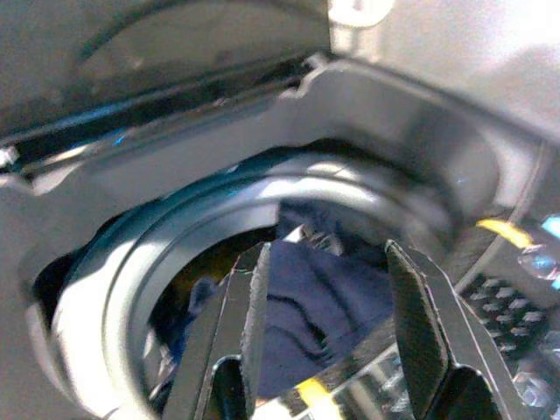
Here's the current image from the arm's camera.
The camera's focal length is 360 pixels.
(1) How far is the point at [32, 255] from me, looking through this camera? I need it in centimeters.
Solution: roughly 29.9 cm
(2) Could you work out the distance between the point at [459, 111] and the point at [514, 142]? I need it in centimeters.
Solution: roughly 6.9 cm
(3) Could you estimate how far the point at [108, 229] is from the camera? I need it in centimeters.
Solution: roughly 39.6 cm
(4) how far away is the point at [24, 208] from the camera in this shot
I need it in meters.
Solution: roughly 0.286 m
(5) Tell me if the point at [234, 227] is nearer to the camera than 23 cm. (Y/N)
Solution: N
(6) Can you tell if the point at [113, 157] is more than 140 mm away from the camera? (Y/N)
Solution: Y
